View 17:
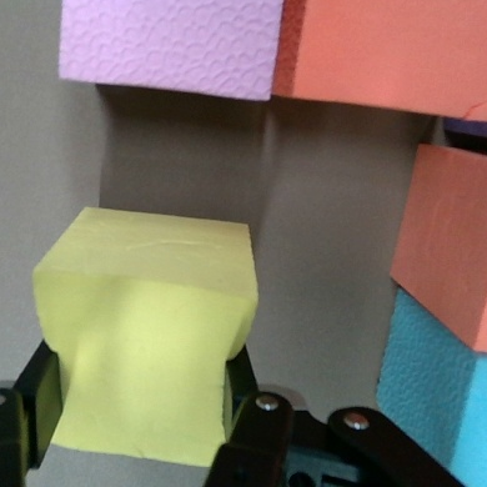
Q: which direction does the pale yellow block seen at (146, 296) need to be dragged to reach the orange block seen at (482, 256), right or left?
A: right
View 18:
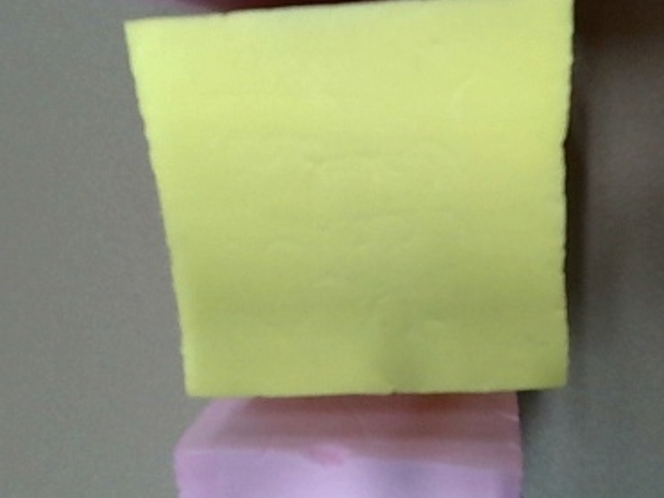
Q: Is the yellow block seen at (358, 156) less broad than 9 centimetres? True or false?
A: true
